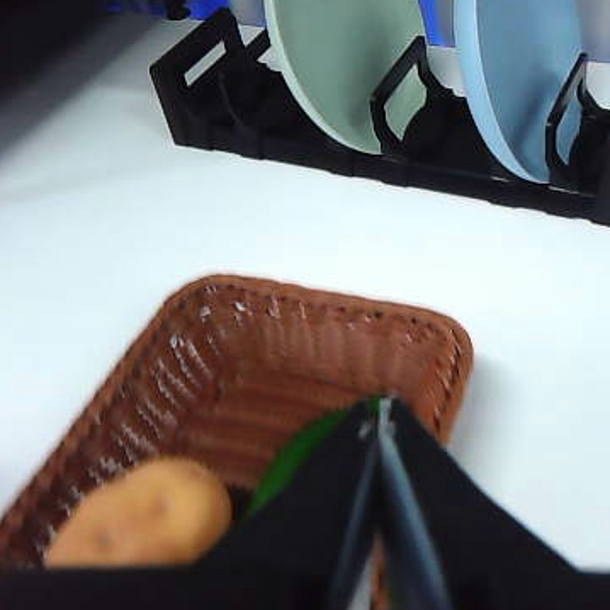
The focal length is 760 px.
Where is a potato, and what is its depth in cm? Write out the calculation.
Position in the image: (138, 515)
Edges: (72, 514), (231, 509)
Size in the image = sqrt((231 - 72)**2 + (514 - 509)**2) = 159 px
True size ~ 7.4 cm
Distance = focal length * true size / size in the image = 760 * 7.4 / 159 = 35.4 cm
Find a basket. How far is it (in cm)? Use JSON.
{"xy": [265, 361], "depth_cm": 49.4}
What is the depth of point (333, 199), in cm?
64.1
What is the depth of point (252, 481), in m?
0.436
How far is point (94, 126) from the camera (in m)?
0.764
